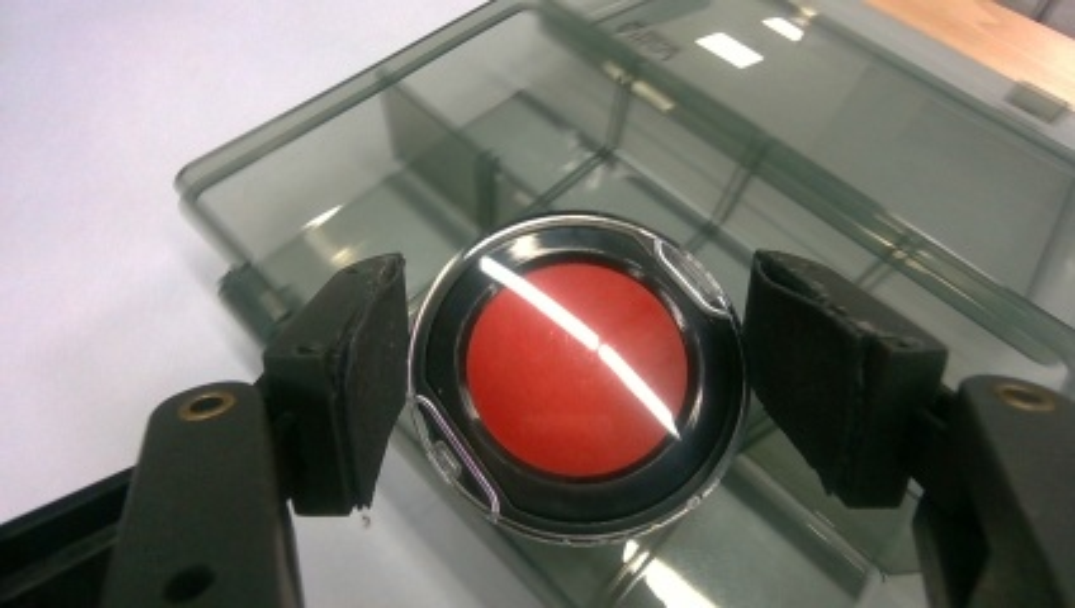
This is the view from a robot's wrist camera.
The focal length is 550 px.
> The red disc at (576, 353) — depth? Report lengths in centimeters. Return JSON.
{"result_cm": 8.9}
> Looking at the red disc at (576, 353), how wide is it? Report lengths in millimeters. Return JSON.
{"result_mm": 35}
